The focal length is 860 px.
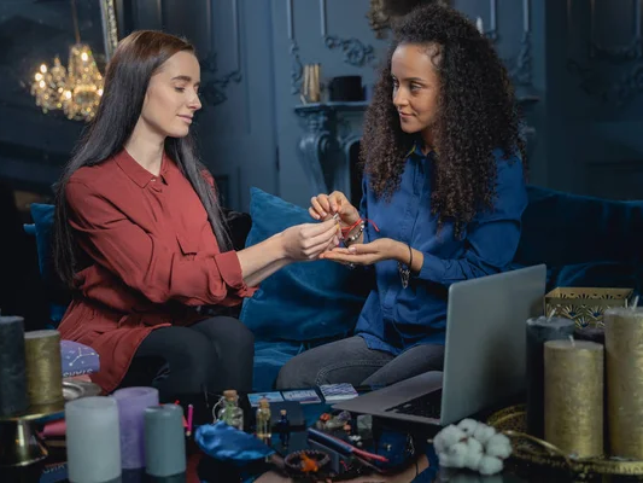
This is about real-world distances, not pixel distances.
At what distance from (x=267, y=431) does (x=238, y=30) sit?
15.0 feet

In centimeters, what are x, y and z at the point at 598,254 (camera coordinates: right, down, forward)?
(80, 4, 249)

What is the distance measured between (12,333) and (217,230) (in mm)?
917

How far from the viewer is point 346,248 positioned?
7.23 feet

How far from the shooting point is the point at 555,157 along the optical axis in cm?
564

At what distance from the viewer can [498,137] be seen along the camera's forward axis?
6.97 ft

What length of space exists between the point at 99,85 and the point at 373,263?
130 inches

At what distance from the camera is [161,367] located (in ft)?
6.16

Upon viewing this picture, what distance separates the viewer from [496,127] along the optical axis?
6.96 feet

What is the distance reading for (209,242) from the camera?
2104 millimetres

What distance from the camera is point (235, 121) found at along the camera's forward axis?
5809mm

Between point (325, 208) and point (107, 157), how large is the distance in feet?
1.76

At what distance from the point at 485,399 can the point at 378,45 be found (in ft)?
14.2

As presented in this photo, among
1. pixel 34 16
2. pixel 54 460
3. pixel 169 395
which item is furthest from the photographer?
pixel 34 16

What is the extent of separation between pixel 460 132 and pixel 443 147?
5 cm

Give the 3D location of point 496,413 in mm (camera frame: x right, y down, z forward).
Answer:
(298, 293, 1472)

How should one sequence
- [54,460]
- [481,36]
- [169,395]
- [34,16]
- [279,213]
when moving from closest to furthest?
[54,460], [169,395], [481,36], [279,213], [34,16]

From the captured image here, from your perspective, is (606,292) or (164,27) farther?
(164,27)

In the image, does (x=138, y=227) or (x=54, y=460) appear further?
(x=138, y=227)

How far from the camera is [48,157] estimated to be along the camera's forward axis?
4.97 meters

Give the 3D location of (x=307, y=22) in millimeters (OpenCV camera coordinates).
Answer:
(-94, -1417, 5573)

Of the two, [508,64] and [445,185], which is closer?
[445,185]

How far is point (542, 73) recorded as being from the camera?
17.9ft
